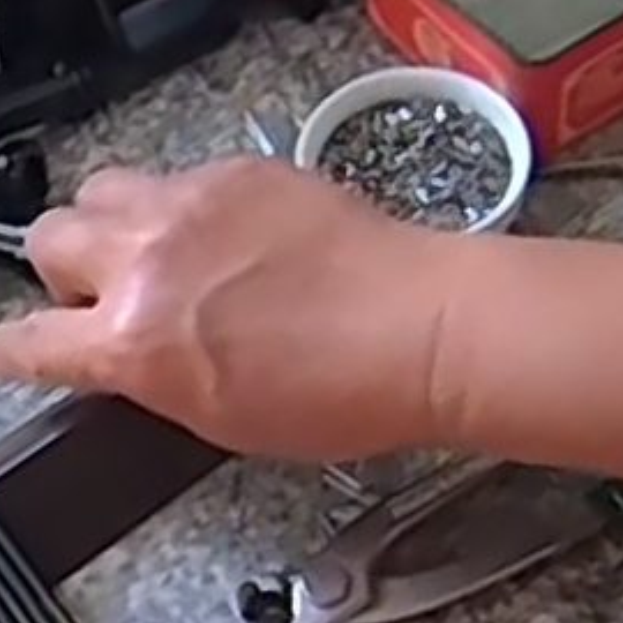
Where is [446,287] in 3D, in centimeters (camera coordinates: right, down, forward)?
(3.4, -0.6, 37.8)

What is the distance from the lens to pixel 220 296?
1.249 feet

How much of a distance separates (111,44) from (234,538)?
184 millimetres

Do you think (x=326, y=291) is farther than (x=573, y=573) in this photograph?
No

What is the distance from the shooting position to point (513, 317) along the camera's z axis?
0.370 meters

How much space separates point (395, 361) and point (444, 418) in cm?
1.8

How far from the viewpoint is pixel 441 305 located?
376 millimetres

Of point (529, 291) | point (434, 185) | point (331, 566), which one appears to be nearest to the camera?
point (529, 291)

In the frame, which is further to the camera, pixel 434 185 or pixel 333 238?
pixel 434 185

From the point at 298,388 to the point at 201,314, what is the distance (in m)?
0.030

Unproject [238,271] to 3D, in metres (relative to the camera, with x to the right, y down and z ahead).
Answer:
(-0.018, -0.010, 0.383)

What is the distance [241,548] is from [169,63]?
191mm

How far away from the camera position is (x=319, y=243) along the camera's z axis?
0.389m

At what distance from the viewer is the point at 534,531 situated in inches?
17.02

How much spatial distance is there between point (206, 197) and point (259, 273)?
0.084 feet

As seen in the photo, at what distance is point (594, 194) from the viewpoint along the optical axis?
503 millimetres

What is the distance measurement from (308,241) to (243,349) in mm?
34

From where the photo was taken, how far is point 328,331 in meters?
0.379

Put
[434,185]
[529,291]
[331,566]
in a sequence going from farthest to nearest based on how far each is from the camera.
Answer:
[434,185] > [331,566] > [529,291]

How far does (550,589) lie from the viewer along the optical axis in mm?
425

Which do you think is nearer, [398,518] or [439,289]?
[439,289]

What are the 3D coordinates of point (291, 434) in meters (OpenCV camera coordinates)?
(-0.005, 0.031, 0.381)

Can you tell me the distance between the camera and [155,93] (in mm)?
544
